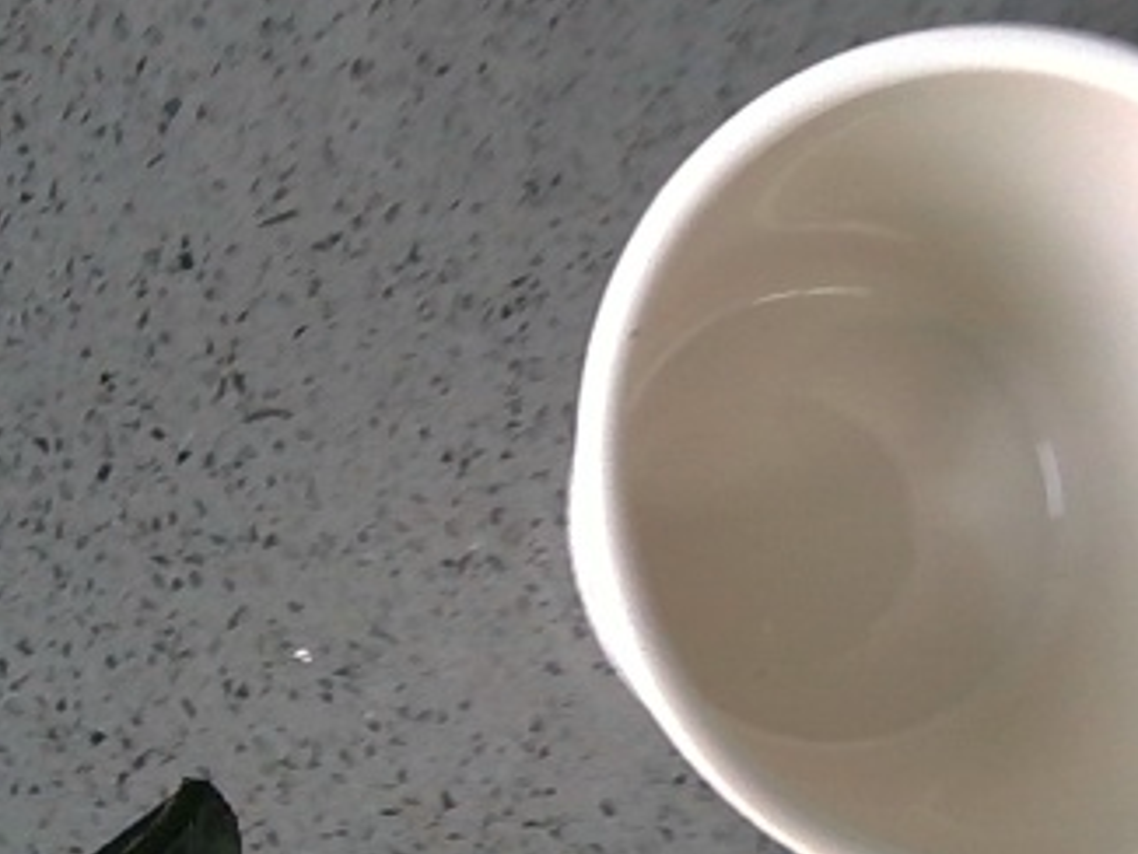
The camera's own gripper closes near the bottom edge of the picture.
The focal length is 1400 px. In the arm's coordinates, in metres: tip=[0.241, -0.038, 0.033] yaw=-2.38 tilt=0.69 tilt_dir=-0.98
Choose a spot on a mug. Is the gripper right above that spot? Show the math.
Mug: at (1006, 495)
Spot straight below the gripper: (596, 795)
Error right in the picture ≈ 0.066 m
Error up in the picture ≈ 0.050 m
Picture right, in the arm's axes = (cos(yaw), sin(yaw)) = (cos(-2.38), sin(-2.38)) = (-0.724, -0.690)
Picture up, in the arm's axes = (-sin(yaw), cos(yaw)) = (0.690, -0.724)
Move = error right × picture right + error up × picture up = 0.066 × (-0.724, -0.690) + 0.050 × (0.690, -0.724) = (-0.013, -0.082) m
Target = tip + move = (0.241, -0.038) + (-0.013, -0.082) = (0.228, -0.120) m
Length of the move = √((-0.013)² + (-0.082)²) = 0.083 m
Lined up (within 0.02 m)? 0.083 ≥ 0.02, so no
